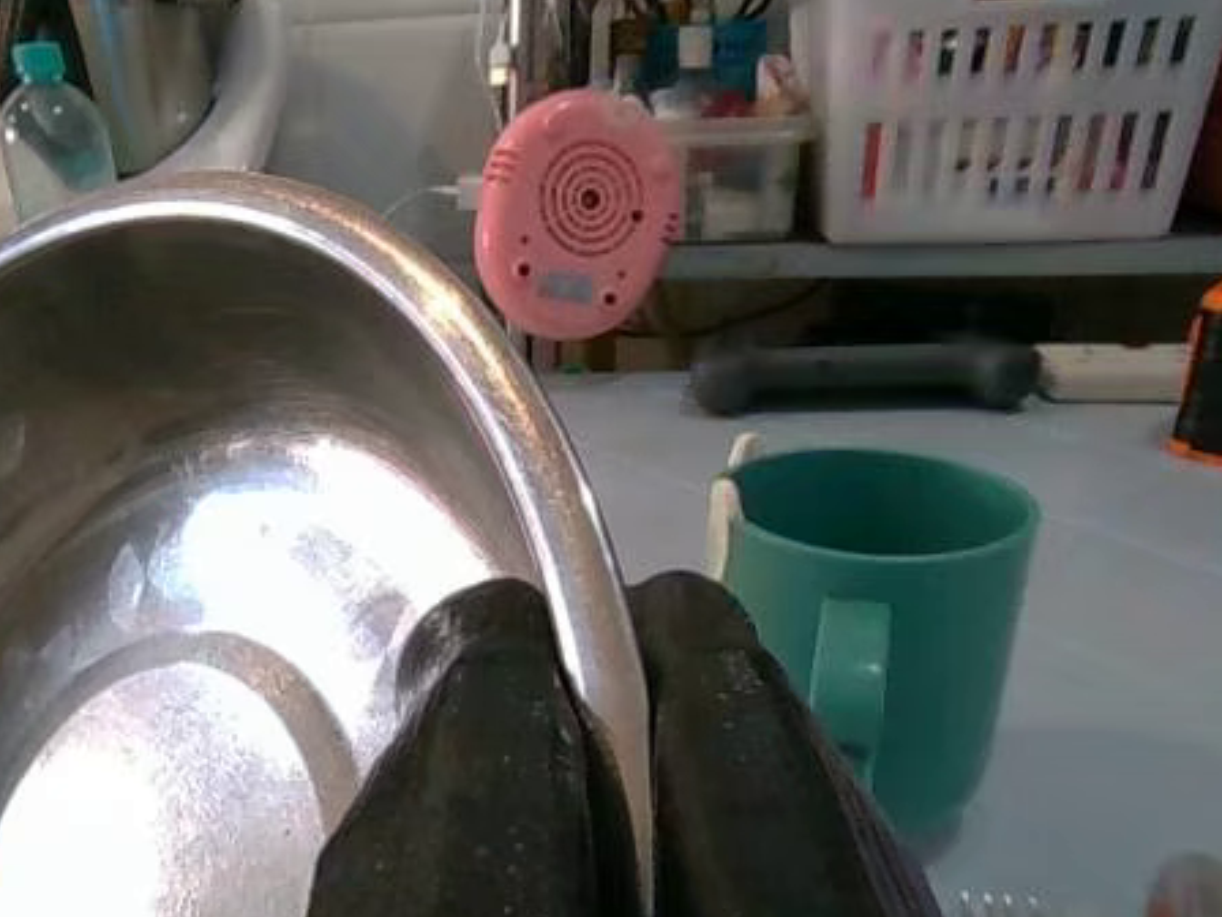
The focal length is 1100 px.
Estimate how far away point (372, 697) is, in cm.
13.1
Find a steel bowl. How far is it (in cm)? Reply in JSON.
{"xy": [17, 705], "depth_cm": 16.7}
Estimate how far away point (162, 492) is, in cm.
15.9
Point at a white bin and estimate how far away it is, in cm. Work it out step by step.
Location: (1029, 115)
Edge pixels: (816, 84), (1209, 84)
Size in the image = 1209 - 816 = 393 px
True size: about 22.2 cm
Distance = focal length * true size / size in the image = 1100 * 22.2 / 393 = 62.1 cm
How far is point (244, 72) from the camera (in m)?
0.895
